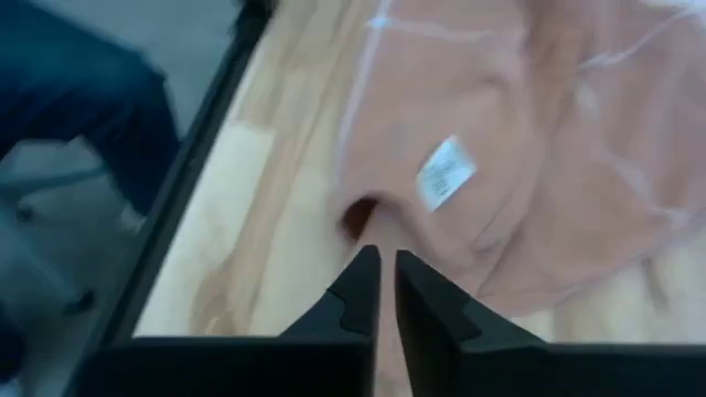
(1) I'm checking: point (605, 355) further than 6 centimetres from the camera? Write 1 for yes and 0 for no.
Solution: 0
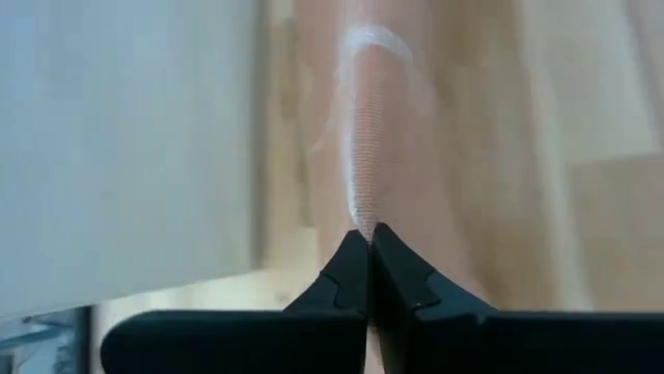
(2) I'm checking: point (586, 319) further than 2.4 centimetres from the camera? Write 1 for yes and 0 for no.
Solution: 1
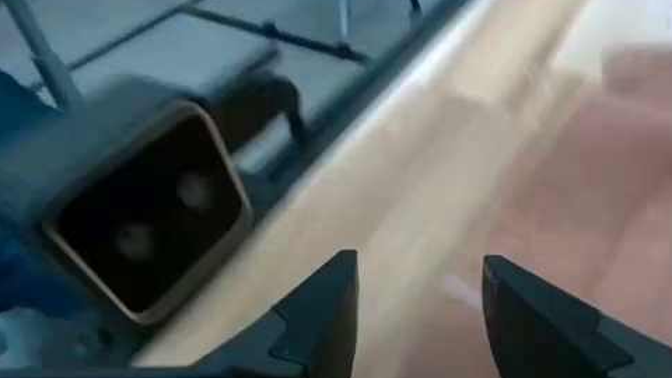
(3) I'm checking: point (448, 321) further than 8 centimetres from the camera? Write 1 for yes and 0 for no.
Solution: 1
